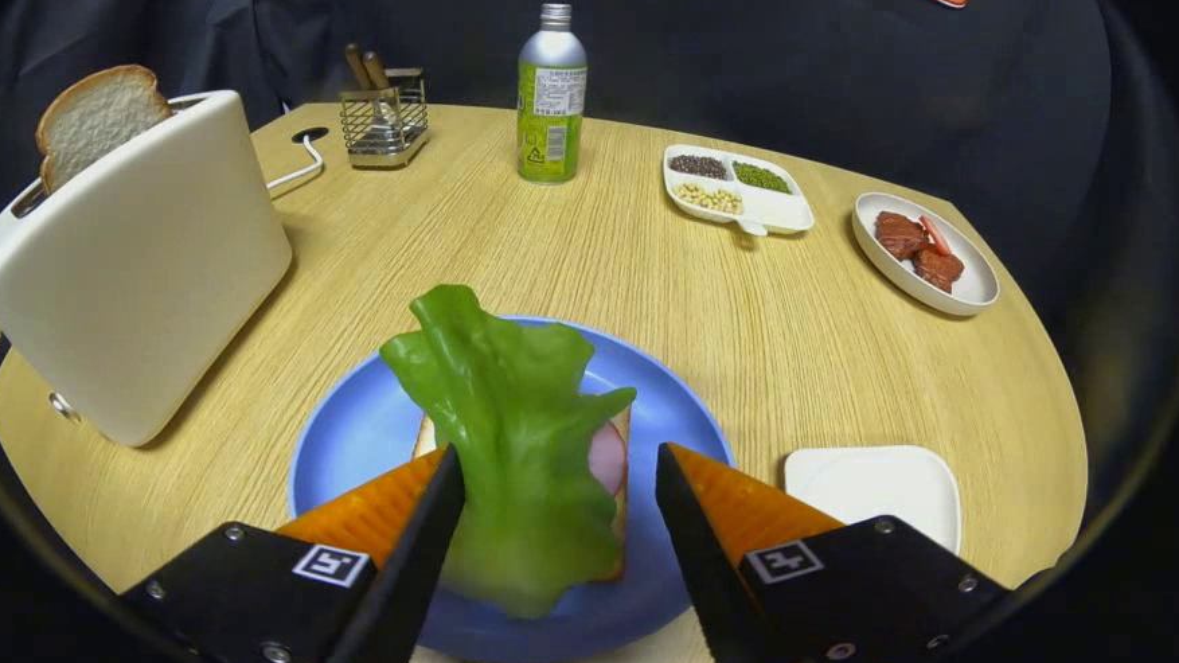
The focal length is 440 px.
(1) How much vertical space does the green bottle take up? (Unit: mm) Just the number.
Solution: 187
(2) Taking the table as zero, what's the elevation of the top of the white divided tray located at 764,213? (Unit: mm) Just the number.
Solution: 21
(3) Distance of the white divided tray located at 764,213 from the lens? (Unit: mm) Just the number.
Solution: 389
